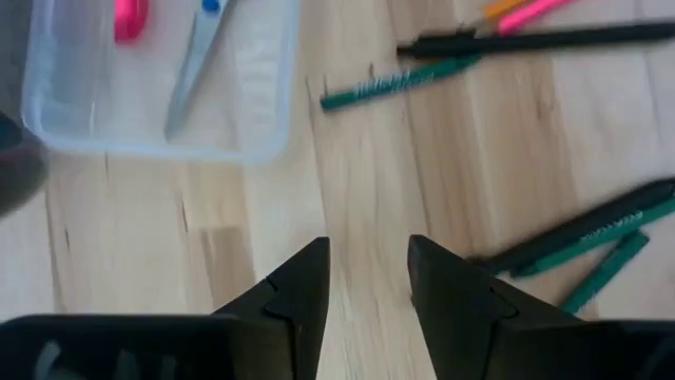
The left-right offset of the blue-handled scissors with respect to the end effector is 8.5 centimeters to the left.
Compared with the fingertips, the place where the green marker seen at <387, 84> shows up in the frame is higher.
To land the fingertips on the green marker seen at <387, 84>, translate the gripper 1.5 centimeters to the right, 4.8 centimeters up and 9.6 centimeters forward.
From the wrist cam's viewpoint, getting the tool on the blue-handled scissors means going up.
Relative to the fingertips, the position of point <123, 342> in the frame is lower.
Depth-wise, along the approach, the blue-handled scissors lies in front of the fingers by 12.0 centimeters.
